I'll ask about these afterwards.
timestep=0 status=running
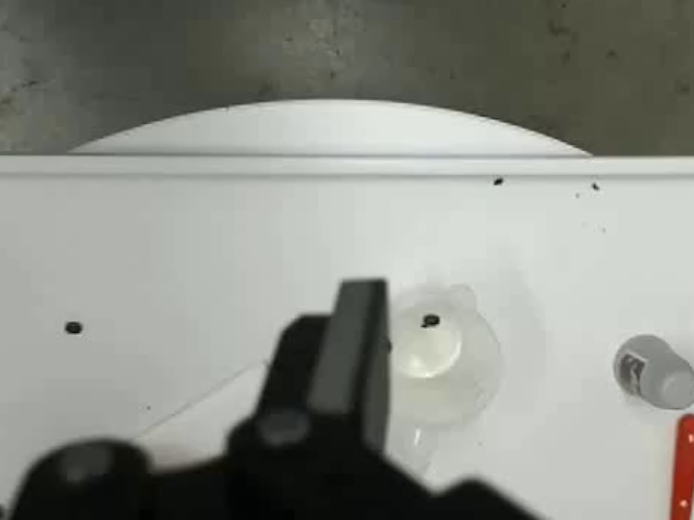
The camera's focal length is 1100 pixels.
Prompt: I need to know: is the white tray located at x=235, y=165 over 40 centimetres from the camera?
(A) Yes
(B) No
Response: A

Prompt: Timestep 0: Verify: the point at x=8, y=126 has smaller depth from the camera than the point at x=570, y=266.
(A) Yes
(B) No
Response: B

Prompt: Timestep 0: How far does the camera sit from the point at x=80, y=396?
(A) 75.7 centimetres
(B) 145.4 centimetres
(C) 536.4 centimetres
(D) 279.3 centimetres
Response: A

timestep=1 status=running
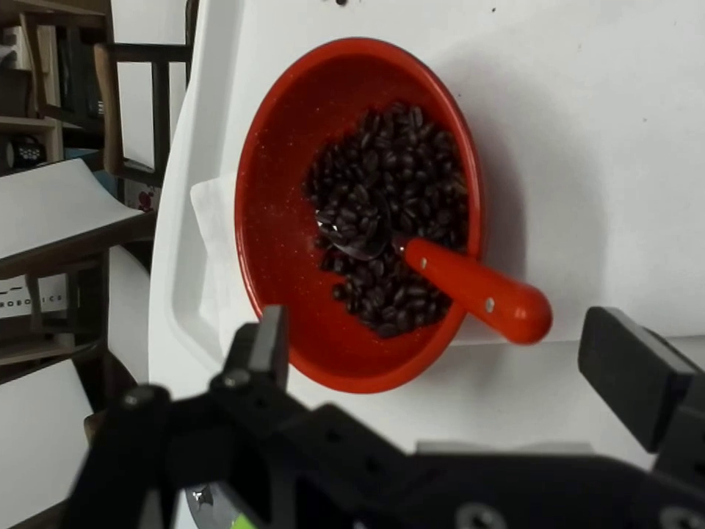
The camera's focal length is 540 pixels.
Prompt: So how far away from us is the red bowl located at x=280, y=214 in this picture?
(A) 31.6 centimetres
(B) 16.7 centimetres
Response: A

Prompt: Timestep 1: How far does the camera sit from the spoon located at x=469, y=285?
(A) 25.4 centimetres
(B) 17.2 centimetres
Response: B

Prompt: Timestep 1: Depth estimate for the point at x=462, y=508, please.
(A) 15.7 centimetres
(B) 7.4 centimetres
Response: B

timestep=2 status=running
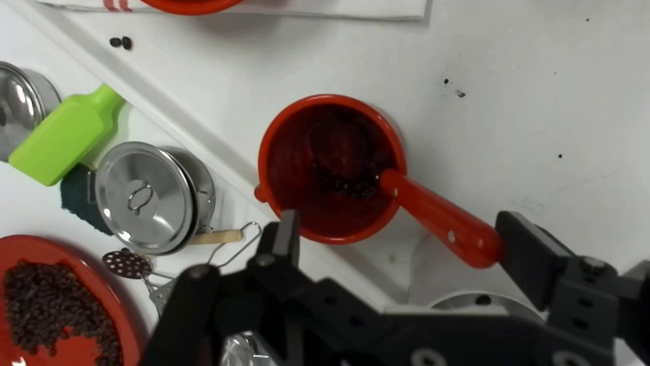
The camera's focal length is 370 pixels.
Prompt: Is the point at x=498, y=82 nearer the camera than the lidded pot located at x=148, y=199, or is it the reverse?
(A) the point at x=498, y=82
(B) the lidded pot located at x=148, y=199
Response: A

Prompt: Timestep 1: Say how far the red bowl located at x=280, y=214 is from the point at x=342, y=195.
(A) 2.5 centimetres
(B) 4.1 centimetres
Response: B

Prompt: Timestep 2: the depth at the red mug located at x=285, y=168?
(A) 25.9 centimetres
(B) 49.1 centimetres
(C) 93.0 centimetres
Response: A

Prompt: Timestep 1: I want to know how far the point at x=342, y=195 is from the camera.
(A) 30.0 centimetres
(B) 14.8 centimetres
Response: A

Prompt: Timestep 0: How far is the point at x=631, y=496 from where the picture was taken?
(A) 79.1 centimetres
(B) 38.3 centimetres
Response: A

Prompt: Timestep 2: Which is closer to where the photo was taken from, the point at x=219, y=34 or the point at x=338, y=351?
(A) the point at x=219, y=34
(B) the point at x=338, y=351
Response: B

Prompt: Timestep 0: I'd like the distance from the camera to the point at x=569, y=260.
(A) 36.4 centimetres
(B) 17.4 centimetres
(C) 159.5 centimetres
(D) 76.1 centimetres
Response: D

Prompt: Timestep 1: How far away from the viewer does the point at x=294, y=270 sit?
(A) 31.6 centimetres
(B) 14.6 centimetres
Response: A

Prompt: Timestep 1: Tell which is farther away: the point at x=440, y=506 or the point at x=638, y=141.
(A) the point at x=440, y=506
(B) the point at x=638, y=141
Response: B

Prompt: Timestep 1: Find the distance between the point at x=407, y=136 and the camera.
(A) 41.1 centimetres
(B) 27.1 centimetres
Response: B

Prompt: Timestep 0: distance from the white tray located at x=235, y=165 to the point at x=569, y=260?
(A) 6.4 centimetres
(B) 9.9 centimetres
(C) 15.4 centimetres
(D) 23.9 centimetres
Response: D

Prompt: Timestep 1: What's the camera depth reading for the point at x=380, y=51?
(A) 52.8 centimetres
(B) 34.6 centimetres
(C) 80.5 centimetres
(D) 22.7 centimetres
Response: D

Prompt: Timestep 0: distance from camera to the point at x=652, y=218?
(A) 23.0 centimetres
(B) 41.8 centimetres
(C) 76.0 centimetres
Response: C

